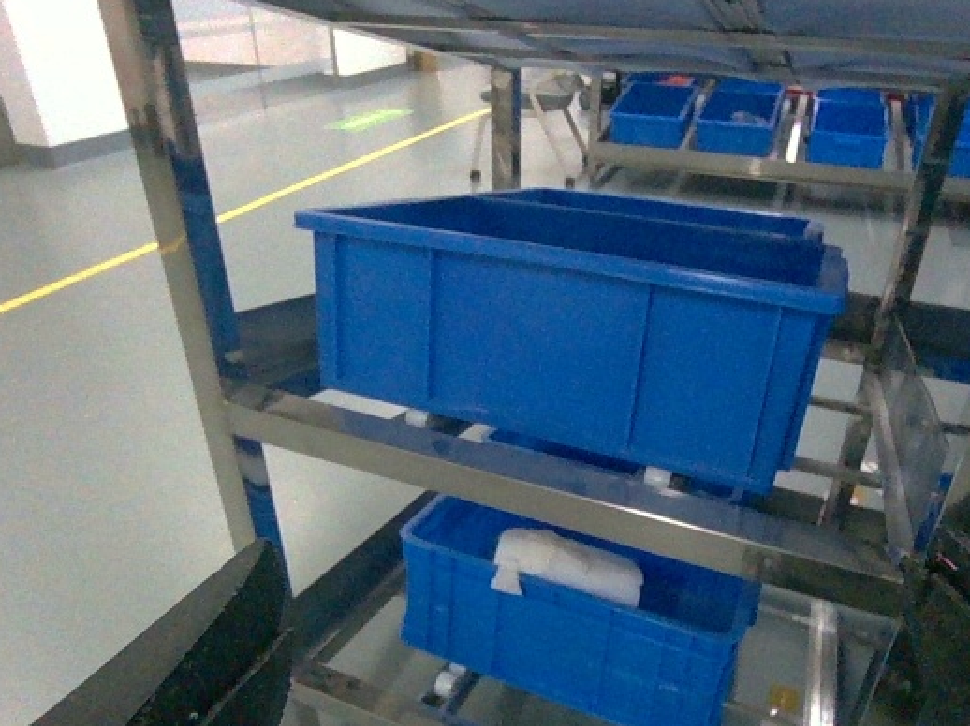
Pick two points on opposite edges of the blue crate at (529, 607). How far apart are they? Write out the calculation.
Physical size: about 39.7 cm
Edge pixels: (409, 571), (732, 670)
Apparent size = sqrt((732 - 409)^2 + (670 - 571)^2) = 338 px
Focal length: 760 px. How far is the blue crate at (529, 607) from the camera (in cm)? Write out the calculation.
Depth = focal length * physical size / apparent size = 760 * 39.7 / 338 = 89.3 cm
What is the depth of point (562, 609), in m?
0.87
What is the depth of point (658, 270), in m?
0.57
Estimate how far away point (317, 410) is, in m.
0.72
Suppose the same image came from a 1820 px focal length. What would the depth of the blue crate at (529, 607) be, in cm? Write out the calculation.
Depth = focal length * physical size / apparent size = 1820 * 39.7 / 338 = 213.8 cm
